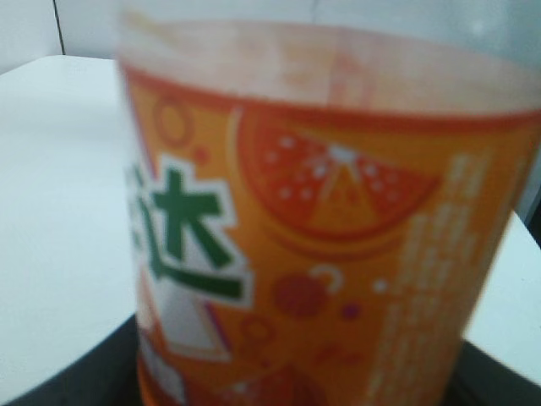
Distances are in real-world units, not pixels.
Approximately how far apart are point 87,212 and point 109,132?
0.149 m

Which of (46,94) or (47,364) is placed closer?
(47,364)

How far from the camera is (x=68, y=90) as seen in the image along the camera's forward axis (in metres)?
0.531

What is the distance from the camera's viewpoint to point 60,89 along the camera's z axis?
0.532 m

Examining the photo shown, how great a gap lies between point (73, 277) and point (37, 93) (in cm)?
35.3

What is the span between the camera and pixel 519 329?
0.783 ft

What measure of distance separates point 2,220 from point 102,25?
459mm

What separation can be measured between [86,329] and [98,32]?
0.572 metres

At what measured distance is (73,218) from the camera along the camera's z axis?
30.7 cm

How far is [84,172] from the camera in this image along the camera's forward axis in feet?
1.195

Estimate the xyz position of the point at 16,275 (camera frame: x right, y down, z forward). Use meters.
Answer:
(-0.154, 0.052, 0.255)

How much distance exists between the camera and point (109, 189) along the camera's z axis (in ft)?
1.130

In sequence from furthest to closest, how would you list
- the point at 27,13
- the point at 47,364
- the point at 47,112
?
the point at 27,13
the point at 47,112
the point at 47,364

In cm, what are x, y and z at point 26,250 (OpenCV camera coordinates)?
(-16.0, 4.0, 27.5)

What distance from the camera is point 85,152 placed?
15.58 inches

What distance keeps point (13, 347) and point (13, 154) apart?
0.759 feet

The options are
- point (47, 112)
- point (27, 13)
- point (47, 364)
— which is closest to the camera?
point (47, 364)

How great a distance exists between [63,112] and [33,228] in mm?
222

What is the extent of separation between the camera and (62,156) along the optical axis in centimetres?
38.7

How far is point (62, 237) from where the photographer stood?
289mm

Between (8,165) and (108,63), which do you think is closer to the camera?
(8,165)

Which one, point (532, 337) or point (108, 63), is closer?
point (532, 337)

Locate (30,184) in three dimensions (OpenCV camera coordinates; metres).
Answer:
(-0.196, -0.004, 0.342)
